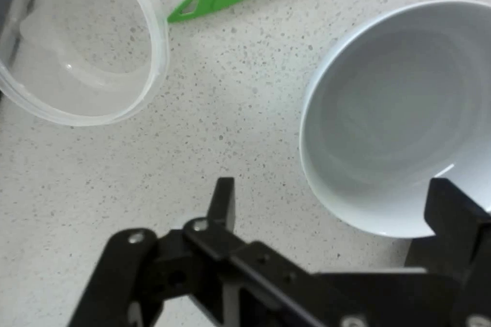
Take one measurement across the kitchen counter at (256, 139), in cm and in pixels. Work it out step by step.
True size ≈ 23.5 cm
Edges: (233, 7), (276, 249)
Apparent size = √((276 − 233)² + (249 − 7)²) = 246 px
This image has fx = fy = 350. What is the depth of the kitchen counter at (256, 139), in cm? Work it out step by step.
Depth = focal length × true size ÷ apparent size = 350 × 23.5 ÷ 246 = 33.4 cm
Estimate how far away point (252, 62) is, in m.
0.29
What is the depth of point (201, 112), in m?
0.31
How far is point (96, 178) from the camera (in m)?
0.34
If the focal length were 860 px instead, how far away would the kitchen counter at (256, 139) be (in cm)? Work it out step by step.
Depth = focal length × true size ÷ apparent size = 860 × 23.5 ÷ 246 = 82.2 cm
